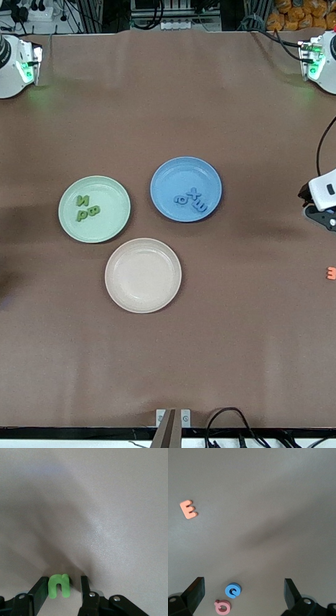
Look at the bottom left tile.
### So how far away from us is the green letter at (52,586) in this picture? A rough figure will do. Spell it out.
one hundred forty-four millimetres

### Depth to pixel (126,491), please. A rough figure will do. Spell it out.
one hundred forty-nine millimetres

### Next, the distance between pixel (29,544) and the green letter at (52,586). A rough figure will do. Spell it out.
fifty-one millimetres

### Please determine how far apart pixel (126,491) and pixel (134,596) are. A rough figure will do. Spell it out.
one hundred nineteen millimetres

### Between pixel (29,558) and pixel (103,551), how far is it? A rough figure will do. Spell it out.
eighty millimetres

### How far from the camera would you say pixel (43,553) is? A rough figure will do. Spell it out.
one hundred forty-six millimetres

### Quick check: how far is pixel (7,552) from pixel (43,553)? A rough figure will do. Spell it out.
thirty-nine millimetres

